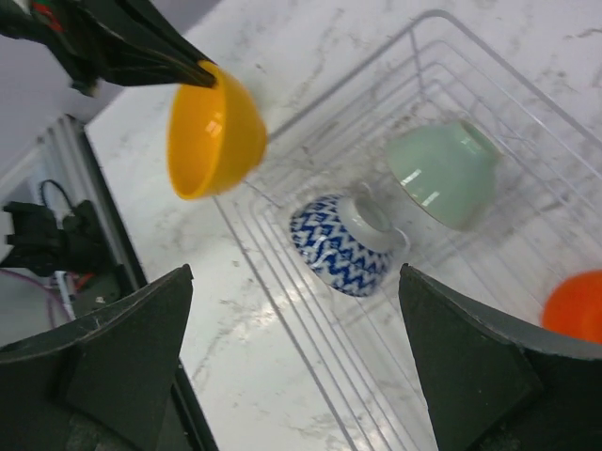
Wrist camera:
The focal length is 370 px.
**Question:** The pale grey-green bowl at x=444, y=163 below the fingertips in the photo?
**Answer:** Nope.

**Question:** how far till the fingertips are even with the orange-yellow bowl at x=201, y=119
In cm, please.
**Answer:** Approximately 21.2 centimeters.

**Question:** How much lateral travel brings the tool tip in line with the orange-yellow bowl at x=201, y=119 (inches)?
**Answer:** I'd say 3.4 inches left.

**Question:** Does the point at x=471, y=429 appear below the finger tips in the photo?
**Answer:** Yep.

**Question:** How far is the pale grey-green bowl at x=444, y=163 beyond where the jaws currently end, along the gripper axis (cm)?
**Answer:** Around 16.7 centimeters to go.

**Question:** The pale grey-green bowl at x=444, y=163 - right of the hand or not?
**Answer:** yep

